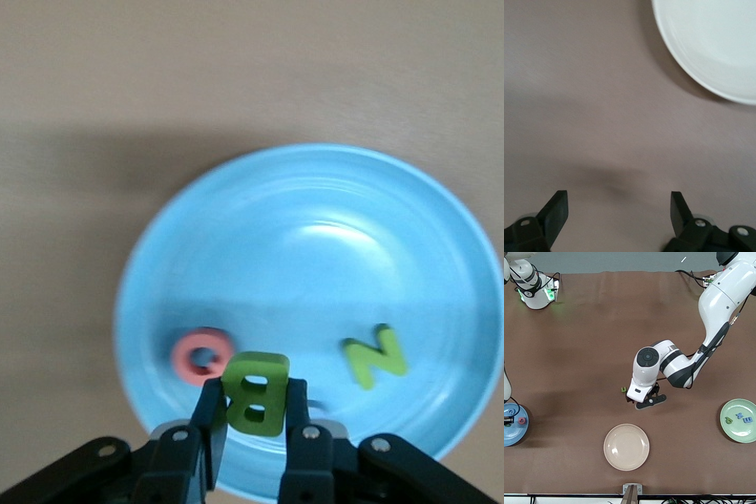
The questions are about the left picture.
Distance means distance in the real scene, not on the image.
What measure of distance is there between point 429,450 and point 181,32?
25.4 cm

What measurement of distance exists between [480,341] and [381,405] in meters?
0.07

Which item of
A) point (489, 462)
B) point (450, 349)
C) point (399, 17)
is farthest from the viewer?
point (489, 462)

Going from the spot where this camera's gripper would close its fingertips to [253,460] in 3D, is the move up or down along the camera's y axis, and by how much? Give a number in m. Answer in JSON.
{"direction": "down", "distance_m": 0.058}

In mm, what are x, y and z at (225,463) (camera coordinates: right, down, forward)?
(-15, 119, 229)

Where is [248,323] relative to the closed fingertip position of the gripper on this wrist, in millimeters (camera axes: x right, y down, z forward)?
(-3, -21, 60)

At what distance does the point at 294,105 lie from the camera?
0.20 meters

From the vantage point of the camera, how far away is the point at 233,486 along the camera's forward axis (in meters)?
0.23

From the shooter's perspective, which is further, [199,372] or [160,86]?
[199,372]

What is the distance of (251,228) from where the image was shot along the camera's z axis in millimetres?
209

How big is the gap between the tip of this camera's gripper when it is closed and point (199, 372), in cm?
6.9

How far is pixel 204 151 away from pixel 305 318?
0.341 ft

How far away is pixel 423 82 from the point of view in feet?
0.65

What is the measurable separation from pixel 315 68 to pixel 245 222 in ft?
0.28

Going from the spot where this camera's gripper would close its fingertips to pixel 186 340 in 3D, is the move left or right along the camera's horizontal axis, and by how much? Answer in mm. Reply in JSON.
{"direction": "left", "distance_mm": 36}

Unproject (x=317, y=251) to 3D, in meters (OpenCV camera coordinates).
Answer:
(0.035, 0.000, 0.213)

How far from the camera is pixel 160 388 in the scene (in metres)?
0.22

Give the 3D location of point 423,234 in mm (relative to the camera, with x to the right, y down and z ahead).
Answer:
(88, -9, 202)

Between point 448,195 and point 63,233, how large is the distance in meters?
0.20

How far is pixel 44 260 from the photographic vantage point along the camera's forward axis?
0.739ft

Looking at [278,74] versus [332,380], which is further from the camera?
[332,380]

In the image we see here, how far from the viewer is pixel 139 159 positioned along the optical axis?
0.21 metres

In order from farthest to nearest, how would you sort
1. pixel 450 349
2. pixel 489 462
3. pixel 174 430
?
1. pixel 489 462
2. pixel 450 349
3. pixel 174 430

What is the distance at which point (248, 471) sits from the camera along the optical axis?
9.04 inches

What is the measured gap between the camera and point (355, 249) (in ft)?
0.70

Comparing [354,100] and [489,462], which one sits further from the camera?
[489,462]

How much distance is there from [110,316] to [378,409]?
160mm
